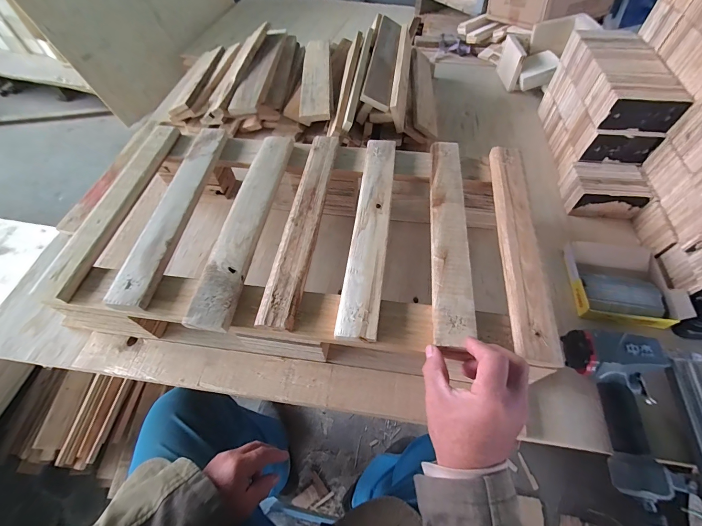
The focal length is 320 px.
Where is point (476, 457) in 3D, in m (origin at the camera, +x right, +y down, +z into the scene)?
(0.112, 0.174, 0.286)

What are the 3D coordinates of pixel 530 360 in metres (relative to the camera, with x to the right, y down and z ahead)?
(0.196, 0.107, 0.350)

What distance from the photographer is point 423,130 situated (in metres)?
0.69

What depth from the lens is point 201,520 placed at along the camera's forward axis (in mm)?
365

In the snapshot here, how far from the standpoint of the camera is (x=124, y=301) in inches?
15.89

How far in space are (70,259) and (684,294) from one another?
2.987 feet

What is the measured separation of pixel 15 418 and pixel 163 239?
1.06 meters

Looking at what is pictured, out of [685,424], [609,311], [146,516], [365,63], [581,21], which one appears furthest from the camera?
[581,21]

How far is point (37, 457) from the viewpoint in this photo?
869 mm

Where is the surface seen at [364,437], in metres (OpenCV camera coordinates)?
(0.043, 0.542, 0.988)

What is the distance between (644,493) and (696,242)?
0.37 meters

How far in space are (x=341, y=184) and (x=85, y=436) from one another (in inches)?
39.84

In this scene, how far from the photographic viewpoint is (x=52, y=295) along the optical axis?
0.42 m

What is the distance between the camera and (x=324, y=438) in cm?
98.9

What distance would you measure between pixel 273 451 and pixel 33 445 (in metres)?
0.86

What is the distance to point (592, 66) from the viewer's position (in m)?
0.62

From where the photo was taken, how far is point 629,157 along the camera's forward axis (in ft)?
2.02

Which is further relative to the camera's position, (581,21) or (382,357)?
(581,21)

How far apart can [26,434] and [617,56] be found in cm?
181.4

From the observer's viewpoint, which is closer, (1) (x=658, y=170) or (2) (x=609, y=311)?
(2) (x=609, y=311)

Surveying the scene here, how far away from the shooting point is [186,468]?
0.41 m

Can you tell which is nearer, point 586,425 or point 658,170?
point 586,425

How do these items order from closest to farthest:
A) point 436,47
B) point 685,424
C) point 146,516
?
point 146,516 → point 685,424 → point 436,47
